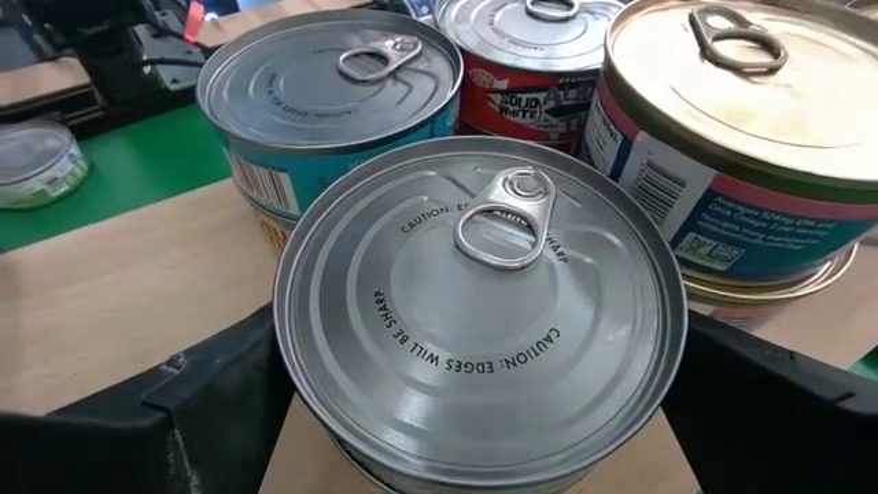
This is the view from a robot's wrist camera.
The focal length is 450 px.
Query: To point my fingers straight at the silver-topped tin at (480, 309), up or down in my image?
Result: up
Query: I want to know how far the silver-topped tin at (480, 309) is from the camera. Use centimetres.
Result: ~8.5 cm
